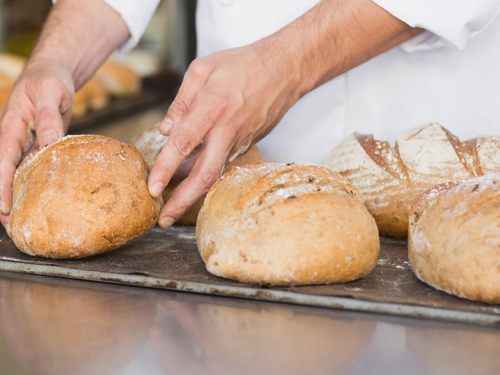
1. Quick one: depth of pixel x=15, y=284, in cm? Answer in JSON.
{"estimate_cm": 111.3}
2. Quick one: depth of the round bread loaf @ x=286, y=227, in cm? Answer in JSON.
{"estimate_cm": 108.9}
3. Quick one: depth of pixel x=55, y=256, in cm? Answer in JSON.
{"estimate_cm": 115.8}
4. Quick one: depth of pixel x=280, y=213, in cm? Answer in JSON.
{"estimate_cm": 109.7}
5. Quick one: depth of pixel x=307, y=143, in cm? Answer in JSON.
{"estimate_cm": 154.3}
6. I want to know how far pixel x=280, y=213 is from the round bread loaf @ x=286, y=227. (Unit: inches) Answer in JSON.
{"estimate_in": 0.7}
